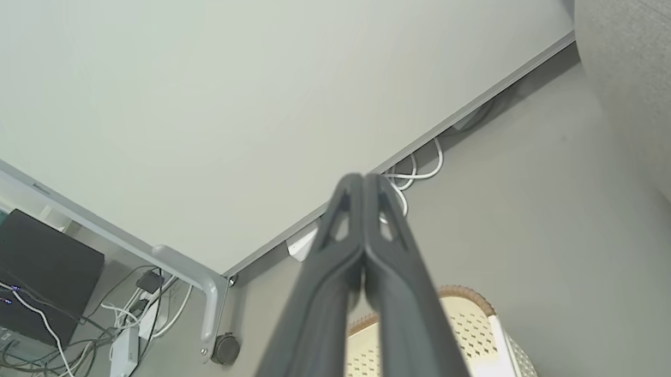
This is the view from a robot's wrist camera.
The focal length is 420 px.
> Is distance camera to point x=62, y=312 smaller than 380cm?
yes
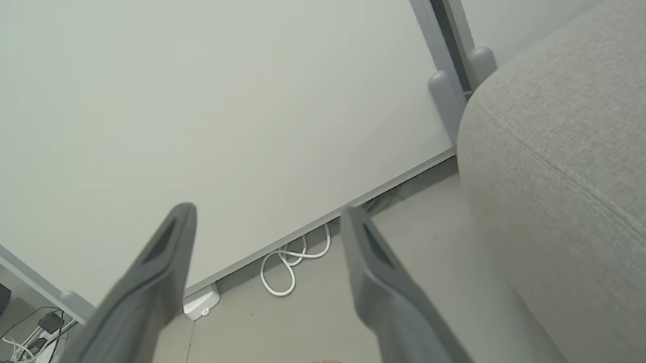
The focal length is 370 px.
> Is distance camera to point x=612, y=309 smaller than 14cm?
no
